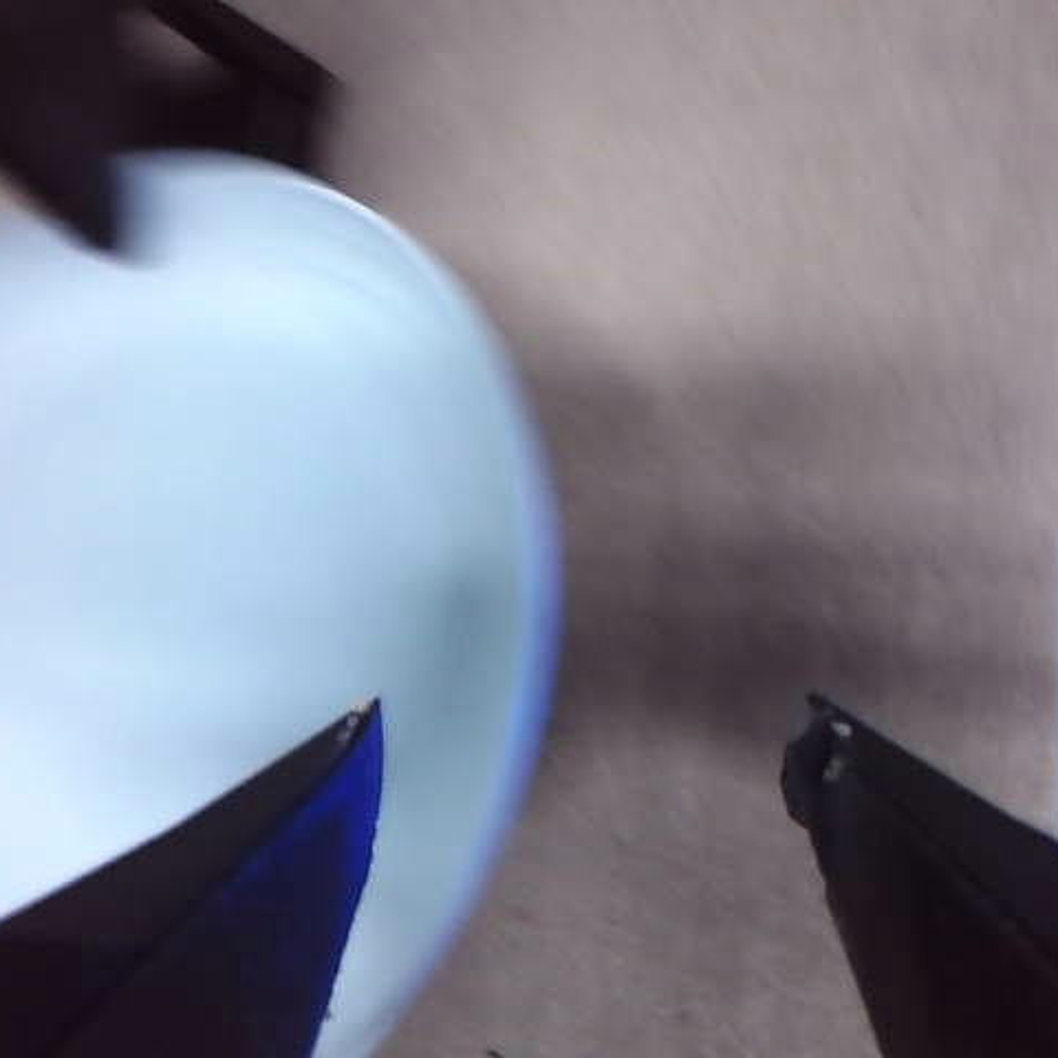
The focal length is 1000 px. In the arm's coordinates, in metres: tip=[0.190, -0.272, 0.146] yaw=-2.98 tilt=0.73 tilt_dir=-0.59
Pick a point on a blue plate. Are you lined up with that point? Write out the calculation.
Blue plate: at (159, 554)
Going straight down, the gripper lands at: (905, 690)
Offset right in the picture: about -0.158 m
Offset up in the picture: about 0.036 m
Picture right, in the arm's axes = (cos(yaw), sin(yaw)) = (cos(-2.98), sin(-2.98)) = (-0.987, -0.161)
Picture up, in the arm's axes = (-sin(yaw), cos(yaw)) = (0.161, -0.987)
Move = offset right * picture right + offset up * picture up = -0.158 * (-0.987, -0.161) + 0.036 * (0.161, -0.987) = (0.162, -0.010) m
New position = tip + move = (0.190, -0.272) + (0.162, -0.010) = (0.352, -0.282) m
Distance to move = sqrt(0.162^2 + (-0.010)^2) = 0.162 m
Lined up (within 0.02 m)? 0.162 >= 0.02, so no
